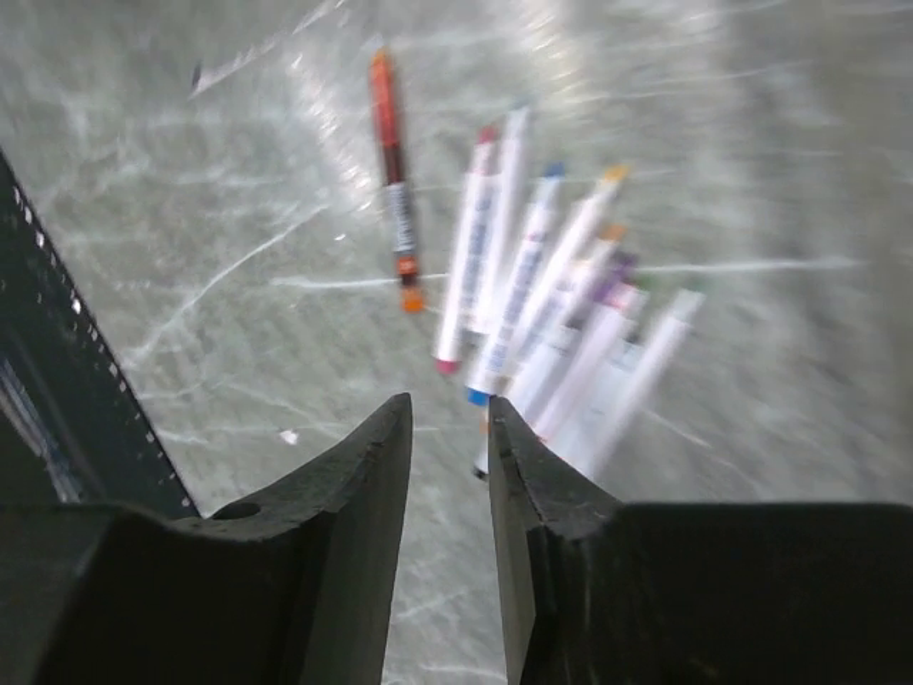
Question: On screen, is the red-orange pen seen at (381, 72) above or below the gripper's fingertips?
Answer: above

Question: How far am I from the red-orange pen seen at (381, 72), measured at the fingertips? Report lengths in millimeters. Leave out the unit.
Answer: 173

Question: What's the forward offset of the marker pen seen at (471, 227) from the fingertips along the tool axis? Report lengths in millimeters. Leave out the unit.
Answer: 122

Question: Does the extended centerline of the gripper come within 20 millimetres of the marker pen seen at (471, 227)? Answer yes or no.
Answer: no

